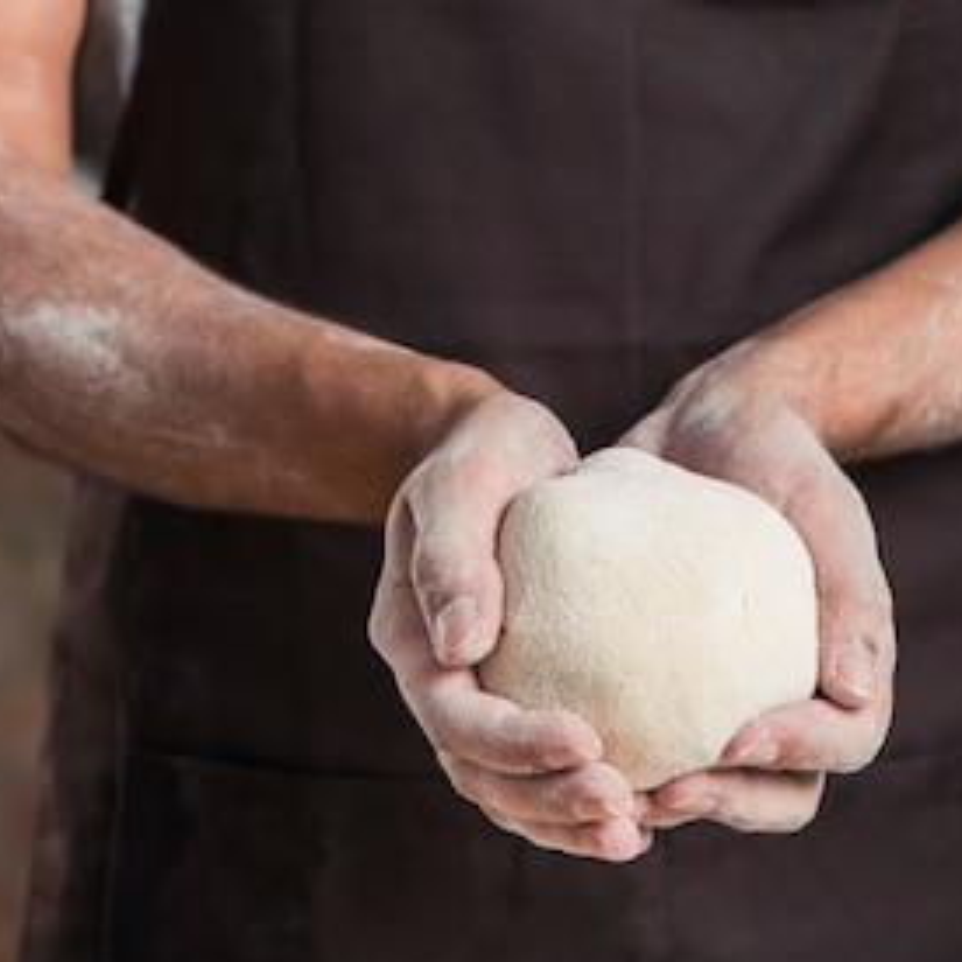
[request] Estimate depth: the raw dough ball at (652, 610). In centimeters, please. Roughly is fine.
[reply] Somewhere near 170cm.
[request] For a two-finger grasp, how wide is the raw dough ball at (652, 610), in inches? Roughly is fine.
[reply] About 5in.
